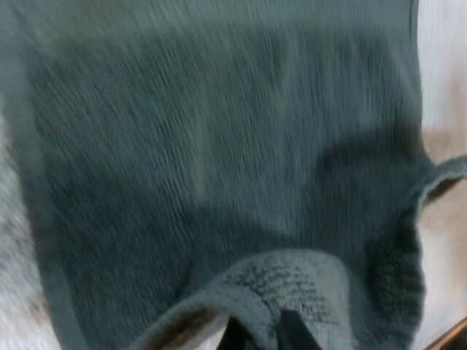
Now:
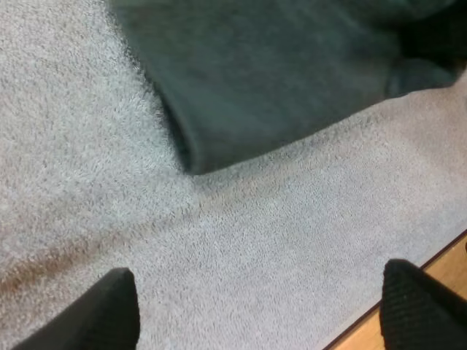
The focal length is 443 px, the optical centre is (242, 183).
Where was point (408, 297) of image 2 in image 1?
on the gripper
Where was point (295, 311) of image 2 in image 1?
out of view
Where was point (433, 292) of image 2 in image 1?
on the gripper
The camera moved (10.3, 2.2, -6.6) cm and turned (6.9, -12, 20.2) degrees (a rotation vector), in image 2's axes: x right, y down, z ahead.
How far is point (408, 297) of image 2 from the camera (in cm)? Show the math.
Match in image 1: it moves with the camera, so can't triangulate
Depth ≈ 8.8 cm
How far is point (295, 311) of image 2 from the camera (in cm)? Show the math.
Match in image 1: out of view, so can't triangulate
Depth ≈ 33.0 cm
